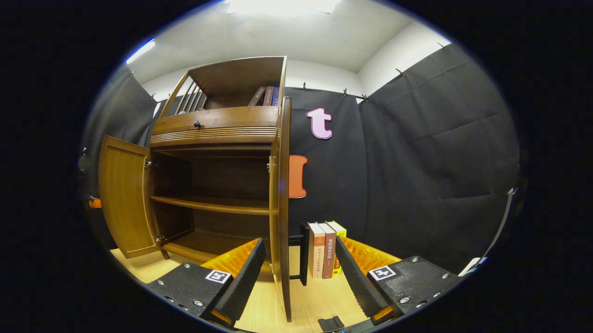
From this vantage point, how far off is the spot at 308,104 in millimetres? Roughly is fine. From the viewpoint of this photo, the spot at 308,104 is 1131mm away.
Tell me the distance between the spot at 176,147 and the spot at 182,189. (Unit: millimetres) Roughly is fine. Taking depth into account, the spot at 176,147 and the spot at 182,189 are 408mm apart.
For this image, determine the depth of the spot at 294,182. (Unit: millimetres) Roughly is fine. The depth at the spot at 294,182 is 994mm.
